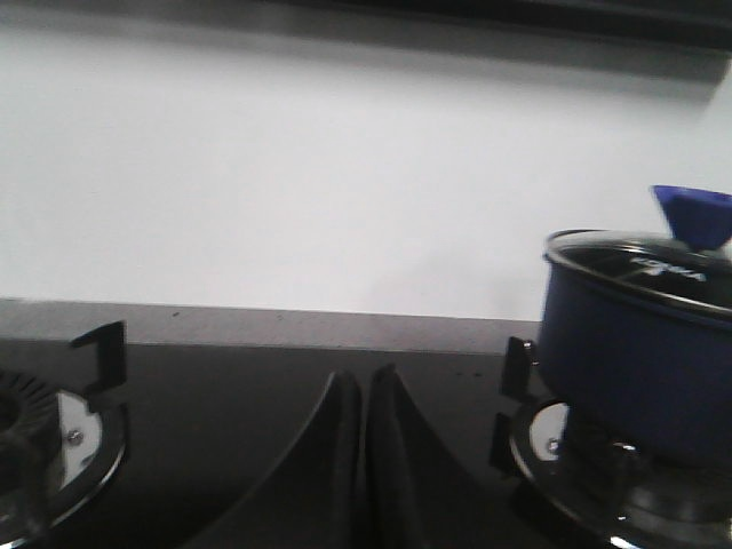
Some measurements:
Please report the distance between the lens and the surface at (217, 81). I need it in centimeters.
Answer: About 51.3 centimeters from the camera.
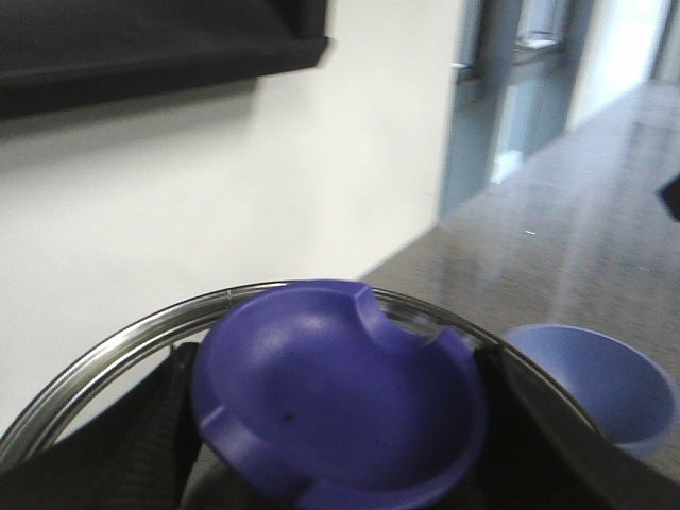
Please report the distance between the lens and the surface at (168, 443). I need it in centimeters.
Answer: About 8.6 centimeters from the camera.
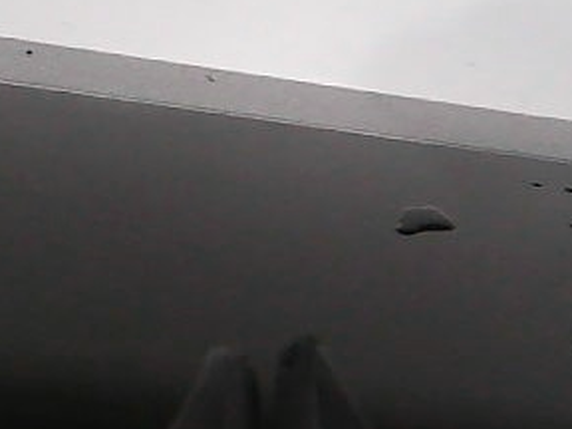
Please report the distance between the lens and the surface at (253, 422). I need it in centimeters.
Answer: About 9.6 centimeters from the camera.
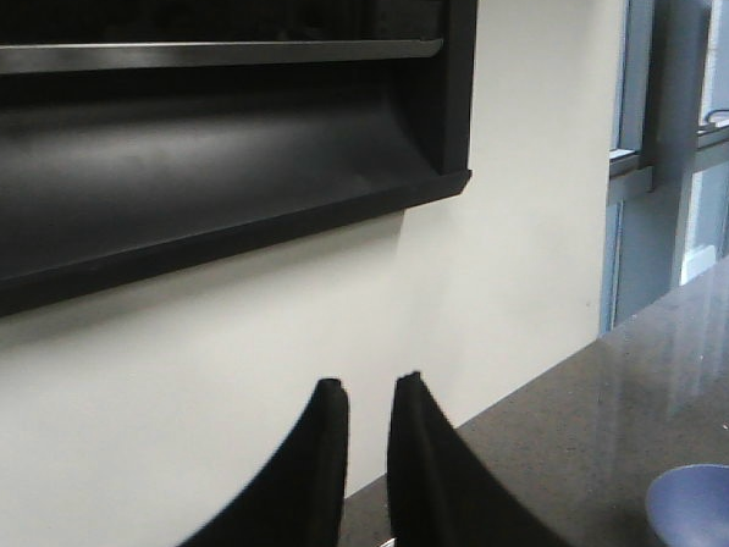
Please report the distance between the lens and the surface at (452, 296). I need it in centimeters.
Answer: About 65.5 centimeters from the camera.
